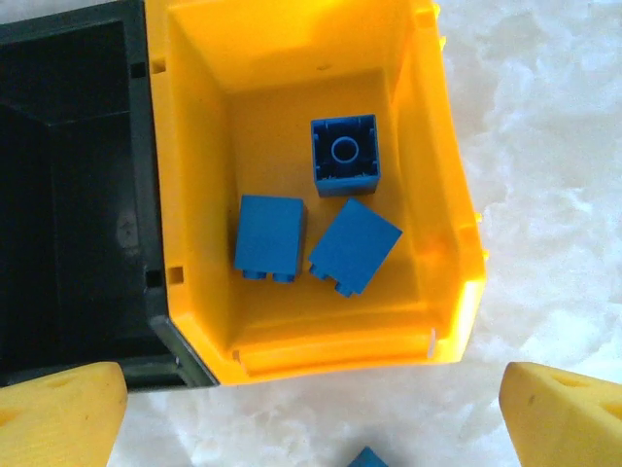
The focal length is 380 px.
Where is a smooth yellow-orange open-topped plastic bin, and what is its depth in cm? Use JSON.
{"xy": [245, 70], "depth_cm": 21.2}
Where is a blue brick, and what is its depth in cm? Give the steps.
Pixel: (360, 238)
Edge pixels: (333, 277), (376, 214)
Size in pixels = √((376 − 333)² + (277 − 214)²) = 76 px
True size ≈ 3.8 cm
Depth = focal length × true size ÷ size in pixels = 380 × 3.8 ÷ 76 = 19.0 cm
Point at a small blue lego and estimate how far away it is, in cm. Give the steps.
Pixel: (268, 248)
Edge pixels: (266, 275), (274, 197)
Size in pixels = √((274 − 266)² + (275 − 197)²) = 78 px
True size ≈ 4.0 cm
Depth = focal length × true size ÷ size in pixels = 380 × 4.0 ÷ 78 = 19.5 cm
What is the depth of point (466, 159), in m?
0.222
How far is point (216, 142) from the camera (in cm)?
20.2
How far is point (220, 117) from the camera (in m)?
0.214
